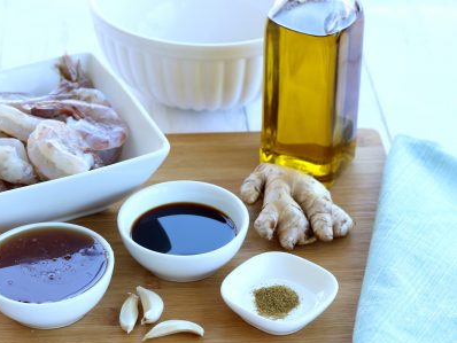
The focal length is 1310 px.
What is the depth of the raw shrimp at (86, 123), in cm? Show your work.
Endpoints: (40, 102), (116, 161)
True span: about 6.9 cm
Span in the image = sqrt((116 - 40)^2 + (161 - 102)^2) = 96 px
Distance = focal length * true span / span in the image = 1310 * 6.9 / 96 = 94.2 cm
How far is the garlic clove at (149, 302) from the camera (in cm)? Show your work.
Endpoints: (140, 285), (146, 324)
True span: about 2.5 cm
Span in the image = sqrt((146 - 140)^2 + (324 - 285)^2) = 39 px
Distance = focal length * true span / span in the image = 1310 * 2.5 / 39 = 84.0 cm
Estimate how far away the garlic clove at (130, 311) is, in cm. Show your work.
Endpoints: (134, 293), (125, 332)
True span: about 2.6 cm
Span in the image = sqrt((134 - 125)^2 + (332 - 293)^2) = 40 px
Distance = focal length * true span / span in the image = 1310 * 2.6 / 40 = 85.2 cm
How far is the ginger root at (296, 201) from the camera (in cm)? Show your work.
Endpoints: (253, 223), (353, 222)
True span: about 7.0 cm
Span in the image = sqrt((353 - 253)^2 + (223 - 222)^2) = 100 px
Distance = focal length * true span / span in the image = 1310 * 7.0 / 100 = 91.7 cm
